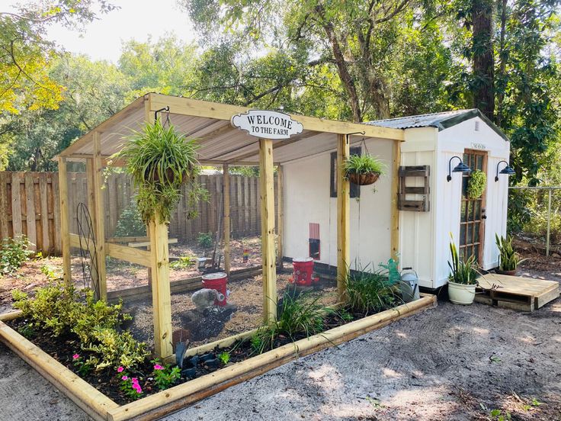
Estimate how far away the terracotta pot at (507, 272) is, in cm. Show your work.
Edge pixels: (495, 270), (516, 272)
True size ≈ 32.6 cm
Size in pixels = √((516 − 495)² + (272 − 270)²) = 21 px
Focal length ≈ 400 px
Distance = focal length × true size / size in pixels = 400 × 32.6 / 21 = 621.0 cm
